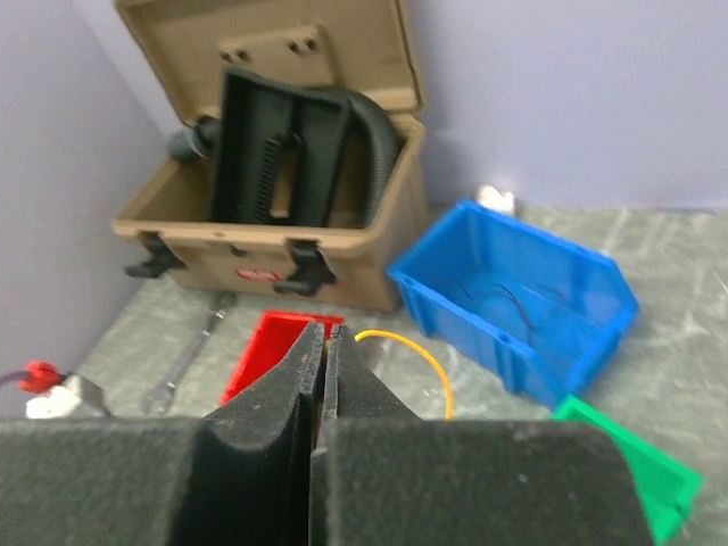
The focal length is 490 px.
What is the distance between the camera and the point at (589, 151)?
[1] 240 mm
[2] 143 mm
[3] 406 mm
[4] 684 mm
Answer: 4
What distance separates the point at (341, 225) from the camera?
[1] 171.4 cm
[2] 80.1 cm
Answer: 2
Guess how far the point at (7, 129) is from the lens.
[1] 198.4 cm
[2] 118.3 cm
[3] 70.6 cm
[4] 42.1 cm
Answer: 3
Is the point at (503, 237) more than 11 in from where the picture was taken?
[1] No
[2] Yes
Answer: 2
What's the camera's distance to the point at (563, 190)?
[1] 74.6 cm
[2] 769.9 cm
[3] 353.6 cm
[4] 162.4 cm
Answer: 1
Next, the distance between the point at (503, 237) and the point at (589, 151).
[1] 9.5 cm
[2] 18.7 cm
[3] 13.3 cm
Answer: 2
